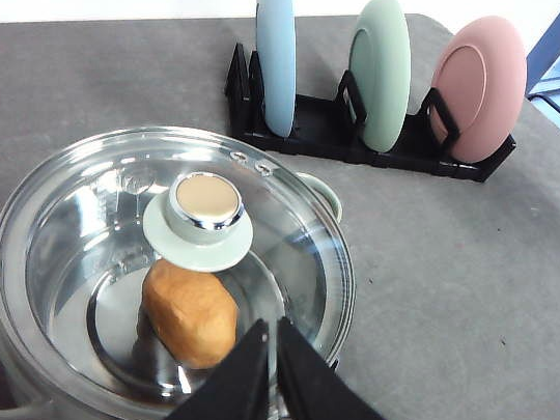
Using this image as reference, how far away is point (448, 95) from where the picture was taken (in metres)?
0.704

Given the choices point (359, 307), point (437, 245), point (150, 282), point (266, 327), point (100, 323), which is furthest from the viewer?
point (437, 245)

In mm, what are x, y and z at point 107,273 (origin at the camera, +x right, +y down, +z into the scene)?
(-149, 55, 405)

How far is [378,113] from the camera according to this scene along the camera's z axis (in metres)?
0.602

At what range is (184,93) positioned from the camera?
66.8 cm

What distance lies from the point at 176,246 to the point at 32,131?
0.352 m

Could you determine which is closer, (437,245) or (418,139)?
(437,245)

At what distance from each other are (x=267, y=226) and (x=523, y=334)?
35.9 cm

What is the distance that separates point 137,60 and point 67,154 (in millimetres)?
385

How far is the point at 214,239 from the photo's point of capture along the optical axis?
28.9 centimetres

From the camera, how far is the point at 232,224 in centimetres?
28.7

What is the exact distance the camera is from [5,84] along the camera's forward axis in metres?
0.576

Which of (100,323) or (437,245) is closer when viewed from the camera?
(100,323)

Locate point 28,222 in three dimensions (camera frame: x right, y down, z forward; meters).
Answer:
(-0.167, 0.008, 0.315)

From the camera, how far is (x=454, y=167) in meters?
0.710

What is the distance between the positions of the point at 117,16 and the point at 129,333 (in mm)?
547

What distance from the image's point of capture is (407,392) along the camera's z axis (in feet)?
1.527

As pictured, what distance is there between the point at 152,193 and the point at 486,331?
0.409 metres

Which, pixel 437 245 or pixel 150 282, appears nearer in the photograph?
pixel 150 282

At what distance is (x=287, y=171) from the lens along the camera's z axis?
40.2 centimetres

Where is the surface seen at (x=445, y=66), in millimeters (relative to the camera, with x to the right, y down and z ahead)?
(247, -214, 712)

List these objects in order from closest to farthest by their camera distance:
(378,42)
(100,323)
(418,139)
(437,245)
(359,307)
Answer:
1. (100,323)
2. (359,307)
3. (378,42)
4. (437,245)
5. (418,139)

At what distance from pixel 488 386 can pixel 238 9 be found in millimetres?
710
